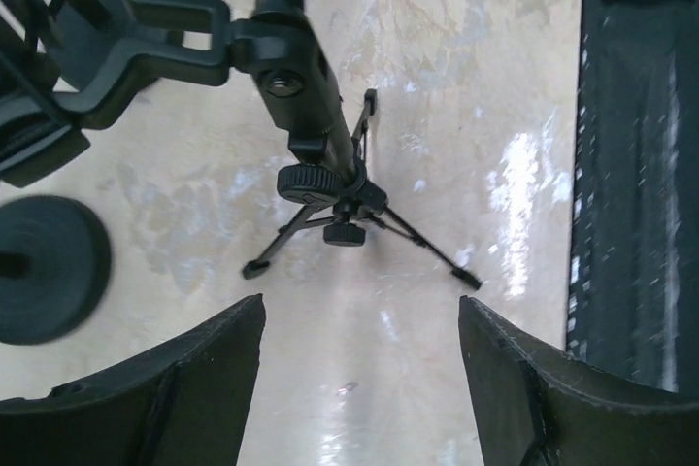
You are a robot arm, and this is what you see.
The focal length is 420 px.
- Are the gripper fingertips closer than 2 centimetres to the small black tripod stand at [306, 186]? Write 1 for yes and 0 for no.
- 0
